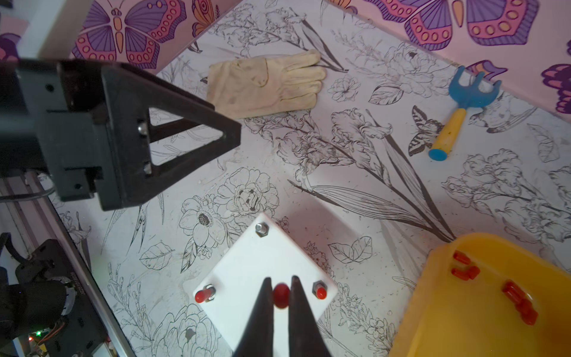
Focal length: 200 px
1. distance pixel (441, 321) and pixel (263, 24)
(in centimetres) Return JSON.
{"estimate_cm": 60.9}
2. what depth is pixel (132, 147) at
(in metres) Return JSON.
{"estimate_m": 0.103}
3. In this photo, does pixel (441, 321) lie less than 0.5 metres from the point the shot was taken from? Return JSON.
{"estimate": true}
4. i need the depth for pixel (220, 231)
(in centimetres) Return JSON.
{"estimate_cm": 33.4}
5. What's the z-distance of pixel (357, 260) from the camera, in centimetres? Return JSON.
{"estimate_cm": 30.0}
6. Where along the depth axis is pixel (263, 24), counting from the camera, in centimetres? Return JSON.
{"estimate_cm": 47.8}
